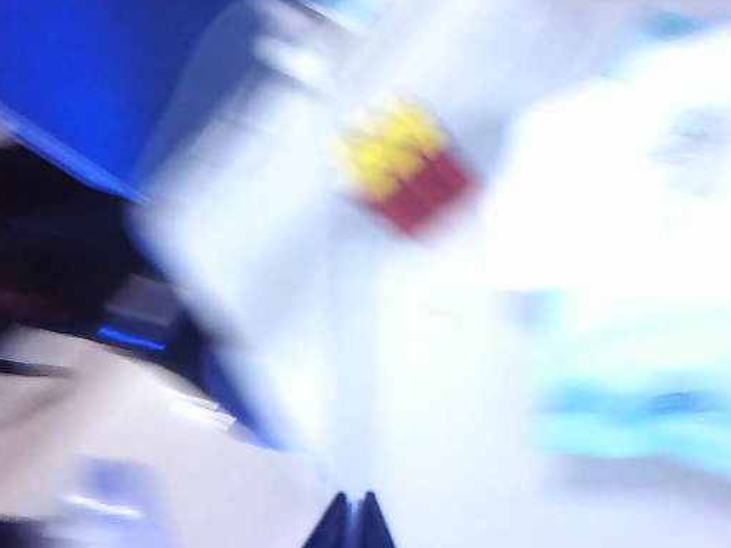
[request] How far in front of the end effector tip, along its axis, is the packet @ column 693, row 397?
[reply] 10.0 cm.
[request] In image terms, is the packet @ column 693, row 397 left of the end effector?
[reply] No.
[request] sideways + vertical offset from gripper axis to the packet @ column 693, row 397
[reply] Right by 10.1 cm, down by 8.0 cm.
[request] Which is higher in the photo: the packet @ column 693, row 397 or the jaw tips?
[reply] The packet @ column 693, row 397.
